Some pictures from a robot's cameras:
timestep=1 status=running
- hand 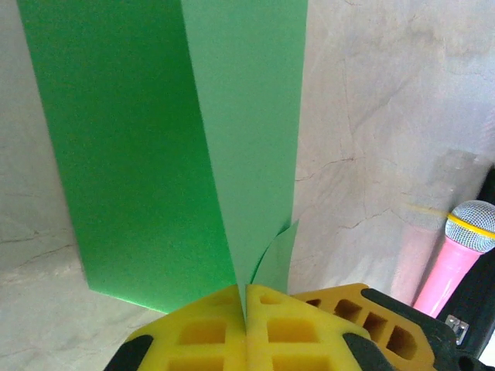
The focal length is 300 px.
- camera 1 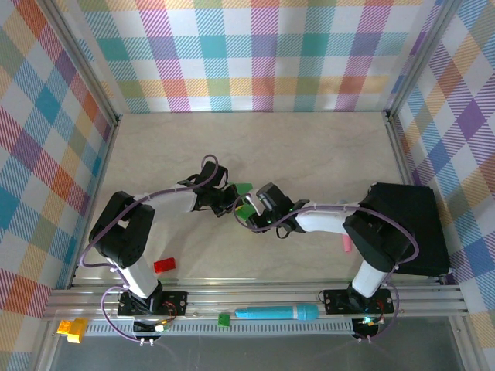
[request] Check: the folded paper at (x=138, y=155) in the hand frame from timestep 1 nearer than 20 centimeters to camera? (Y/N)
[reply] Y
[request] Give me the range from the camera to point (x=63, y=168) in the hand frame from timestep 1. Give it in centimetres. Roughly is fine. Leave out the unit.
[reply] 8
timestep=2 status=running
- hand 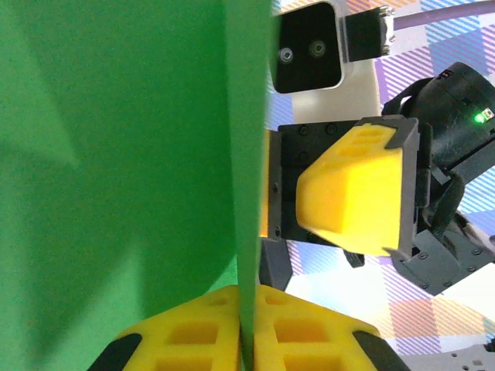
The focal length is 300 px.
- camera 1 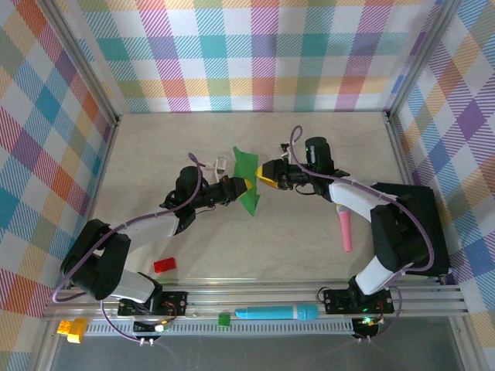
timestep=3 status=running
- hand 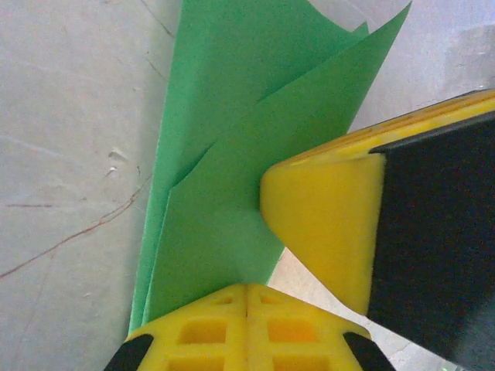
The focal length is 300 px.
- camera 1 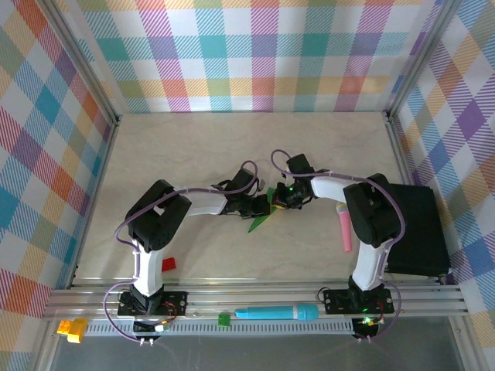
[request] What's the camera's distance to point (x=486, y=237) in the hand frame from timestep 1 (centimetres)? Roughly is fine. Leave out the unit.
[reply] 31
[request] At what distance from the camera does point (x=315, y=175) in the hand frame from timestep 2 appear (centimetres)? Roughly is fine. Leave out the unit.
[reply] 10
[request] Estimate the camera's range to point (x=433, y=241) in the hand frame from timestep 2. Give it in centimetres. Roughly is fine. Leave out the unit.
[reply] 22
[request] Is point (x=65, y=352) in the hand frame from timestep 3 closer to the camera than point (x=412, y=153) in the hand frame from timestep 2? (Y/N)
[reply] Y
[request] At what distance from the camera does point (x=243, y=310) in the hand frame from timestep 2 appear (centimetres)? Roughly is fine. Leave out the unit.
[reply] 7
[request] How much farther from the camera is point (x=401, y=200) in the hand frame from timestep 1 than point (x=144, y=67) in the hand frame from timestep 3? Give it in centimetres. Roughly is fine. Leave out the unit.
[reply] 18
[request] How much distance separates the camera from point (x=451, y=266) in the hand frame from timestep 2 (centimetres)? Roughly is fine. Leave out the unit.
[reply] 23
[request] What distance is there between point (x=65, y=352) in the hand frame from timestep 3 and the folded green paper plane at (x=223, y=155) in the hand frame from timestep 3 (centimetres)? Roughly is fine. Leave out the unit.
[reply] 6
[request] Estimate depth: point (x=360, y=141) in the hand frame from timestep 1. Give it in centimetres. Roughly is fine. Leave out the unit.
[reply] 18
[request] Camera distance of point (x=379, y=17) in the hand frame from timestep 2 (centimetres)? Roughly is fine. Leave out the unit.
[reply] 15
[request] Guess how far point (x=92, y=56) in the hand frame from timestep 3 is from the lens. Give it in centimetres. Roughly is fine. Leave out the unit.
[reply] 6
